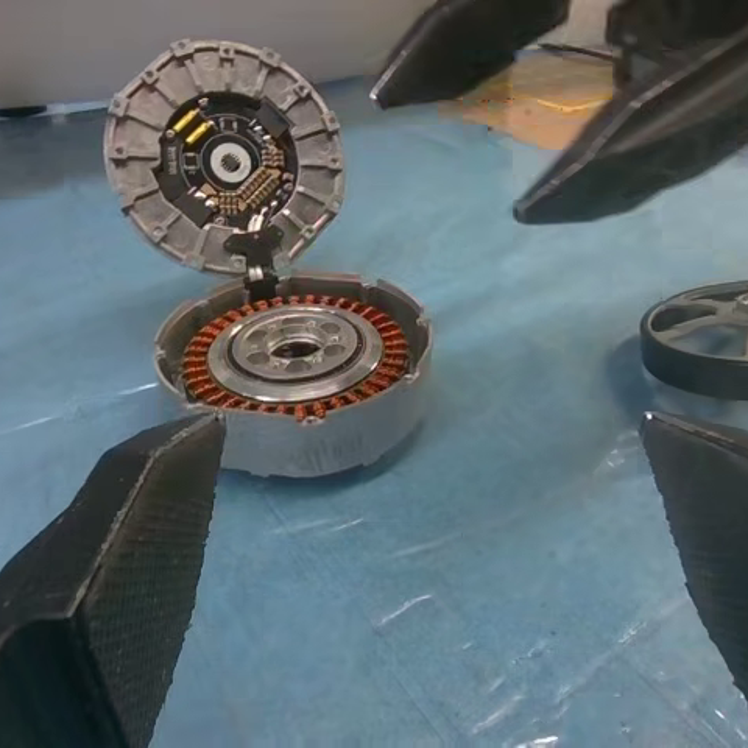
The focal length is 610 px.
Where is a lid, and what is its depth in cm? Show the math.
Pixel: (223, 144)
Endpoints: (145, 69), (306, 246)
Apparent size = sqrt((306 - 145)**2 + (246 - 69)**2) = 239 px
Actual size ~ 8.8 cm
Depth = focal length * actual size / apparent size = 610 * 8.8 / 239 = 22.5 cm
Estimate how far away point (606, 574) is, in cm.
17.0
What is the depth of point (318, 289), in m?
0.242
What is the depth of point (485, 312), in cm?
28.1
